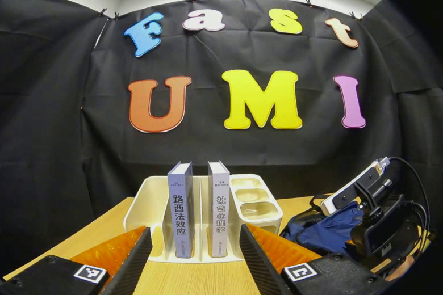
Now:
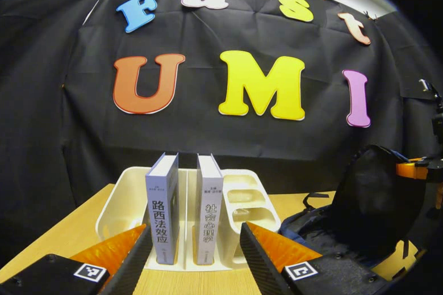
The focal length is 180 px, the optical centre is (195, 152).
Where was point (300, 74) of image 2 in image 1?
[294, 86]
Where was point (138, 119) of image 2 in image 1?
[153, 137]
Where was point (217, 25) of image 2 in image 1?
[217, 47]
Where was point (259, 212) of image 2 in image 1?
[265, 207]
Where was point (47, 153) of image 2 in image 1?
[69, 168]
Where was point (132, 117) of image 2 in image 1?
[147, 136]
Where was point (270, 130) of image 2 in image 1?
[271, 139]
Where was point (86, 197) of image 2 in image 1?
[105, 210]
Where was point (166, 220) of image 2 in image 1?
[185, 213]
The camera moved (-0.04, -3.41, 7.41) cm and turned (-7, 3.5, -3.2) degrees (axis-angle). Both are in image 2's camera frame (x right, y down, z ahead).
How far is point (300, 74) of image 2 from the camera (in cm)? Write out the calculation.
In image 1: (294, 86)
Lens distortion: too large to triangulate
Estimated depth ≈ 57.2 cm
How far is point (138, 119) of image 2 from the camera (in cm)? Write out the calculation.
In image 1: (153, 137)
Lens distortion: too large to triangulate
Estimated depth ≈ 65.5 cm
